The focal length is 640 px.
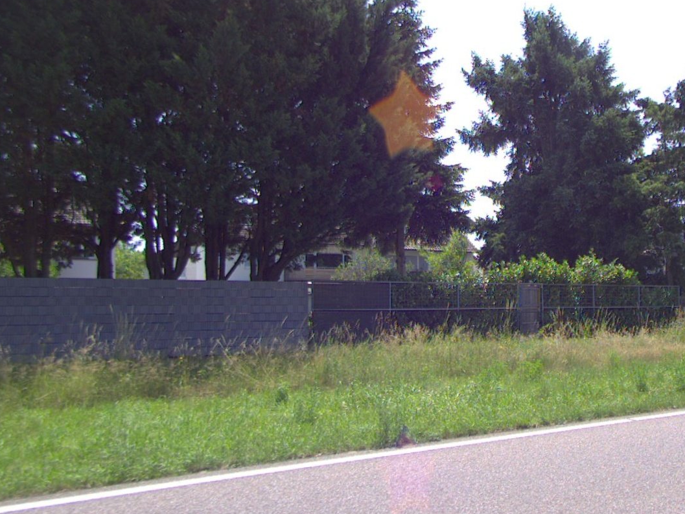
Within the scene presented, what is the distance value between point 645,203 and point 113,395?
2344 cm

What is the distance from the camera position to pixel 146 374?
361 inches

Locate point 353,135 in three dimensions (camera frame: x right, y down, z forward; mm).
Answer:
(310, -2795, 15571)

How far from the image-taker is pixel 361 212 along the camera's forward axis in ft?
53.7

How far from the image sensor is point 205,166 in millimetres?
13549

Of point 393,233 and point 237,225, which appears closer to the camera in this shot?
point 237,225

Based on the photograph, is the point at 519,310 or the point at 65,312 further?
the point at 519,310

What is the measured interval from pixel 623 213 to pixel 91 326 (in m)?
22.4

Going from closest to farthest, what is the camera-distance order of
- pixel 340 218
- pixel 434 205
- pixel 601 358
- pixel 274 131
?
pixel 601 358 → pixel 274 131 → pixel 340 218 → pixel 434 205

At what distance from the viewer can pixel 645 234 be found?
25.2 meters

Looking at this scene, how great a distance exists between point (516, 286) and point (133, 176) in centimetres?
1220

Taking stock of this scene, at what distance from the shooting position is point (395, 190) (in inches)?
647

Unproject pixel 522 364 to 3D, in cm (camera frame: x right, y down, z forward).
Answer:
(306, 176, 1055)

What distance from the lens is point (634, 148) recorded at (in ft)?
85.2

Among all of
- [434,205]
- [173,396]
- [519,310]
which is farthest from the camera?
[434,205]

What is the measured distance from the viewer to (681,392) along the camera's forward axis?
8.12 metres

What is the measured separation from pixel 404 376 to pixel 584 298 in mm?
14568

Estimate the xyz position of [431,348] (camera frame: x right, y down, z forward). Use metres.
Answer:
(1.62, 1.59, 11.43)

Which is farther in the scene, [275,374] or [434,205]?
[434,205]

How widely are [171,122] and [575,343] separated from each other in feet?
31.8

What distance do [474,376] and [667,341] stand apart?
21.1 ft

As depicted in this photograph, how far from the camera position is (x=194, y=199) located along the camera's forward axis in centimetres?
1364

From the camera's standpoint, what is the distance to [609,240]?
27178mm
